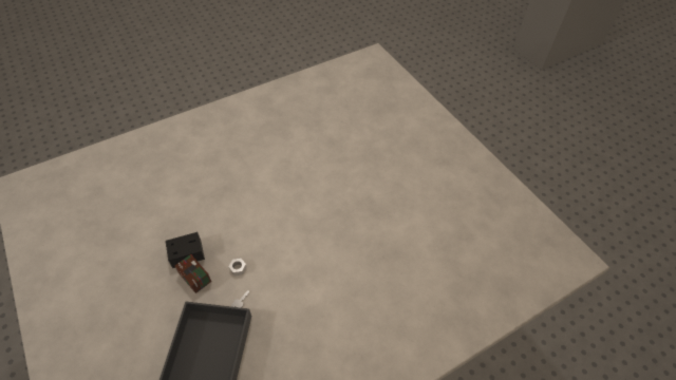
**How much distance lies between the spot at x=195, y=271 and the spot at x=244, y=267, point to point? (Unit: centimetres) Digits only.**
10.2

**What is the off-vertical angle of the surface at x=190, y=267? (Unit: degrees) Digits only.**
90

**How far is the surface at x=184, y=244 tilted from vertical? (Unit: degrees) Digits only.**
89

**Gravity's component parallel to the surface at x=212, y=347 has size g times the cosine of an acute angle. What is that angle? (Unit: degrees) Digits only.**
90

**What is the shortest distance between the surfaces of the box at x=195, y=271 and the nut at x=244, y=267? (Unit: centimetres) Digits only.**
4.5

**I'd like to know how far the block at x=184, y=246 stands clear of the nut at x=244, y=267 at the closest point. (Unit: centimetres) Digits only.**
6.5

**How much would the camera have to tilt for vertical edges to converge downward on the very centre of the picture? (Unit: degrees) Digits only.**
37

